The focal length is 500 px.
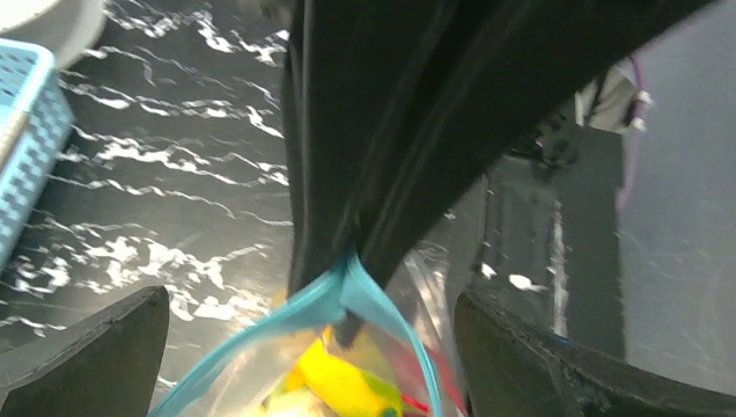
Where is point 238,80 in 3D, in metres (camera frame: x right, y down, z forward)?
(-0.132, -0.130, 0.506)

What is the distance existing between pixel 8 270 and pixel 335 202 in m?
0.401

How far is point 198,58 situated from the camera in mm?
513

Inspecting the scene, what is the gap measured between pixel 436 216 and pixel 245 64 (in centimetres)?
45.5

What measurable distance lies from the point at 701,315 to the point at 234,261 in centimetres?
39.4

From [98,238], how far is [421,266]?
277 millimetres

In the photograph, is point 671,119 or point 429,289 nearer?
point 429,289

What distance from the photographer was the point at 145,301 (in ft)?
0.400

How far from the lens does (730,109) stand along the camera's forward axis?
0.560 meters

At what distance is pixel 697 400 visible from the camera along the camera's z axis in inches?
2.86

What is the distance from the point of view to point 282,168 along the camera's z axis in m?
0.460

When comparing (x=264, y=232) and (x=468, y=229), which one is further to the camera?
(x=468, y=229)

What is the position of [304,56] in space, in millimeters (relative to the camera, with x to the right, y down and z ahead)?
(-11, -26, 86)

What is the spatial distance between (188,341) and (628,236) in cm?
39.2

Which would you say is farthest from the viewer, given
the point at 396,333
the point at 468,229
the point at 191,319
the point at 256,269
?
the point at 468,229

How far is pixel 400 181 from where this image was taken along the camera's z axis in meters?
0.106

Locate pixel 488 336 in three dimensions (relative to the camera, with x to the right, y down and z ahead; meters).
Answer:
(0.028, 0.030, 0.119)

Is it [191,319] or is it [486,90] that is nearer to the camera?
[486,90]

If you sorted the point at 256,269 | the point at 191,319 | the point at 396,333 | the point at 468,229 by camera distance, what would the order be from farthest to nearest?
the point at 468,229, the point at 256,269, the point at 191,319, the point at 396,333

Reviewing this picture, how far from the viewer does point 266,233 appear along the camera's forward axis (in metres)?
0.427

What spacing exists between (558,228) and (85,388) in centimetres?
43.8

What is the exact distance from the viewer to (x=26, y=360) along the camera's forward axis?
8.2 centimetres

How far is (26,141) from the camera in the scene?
38.0 cm
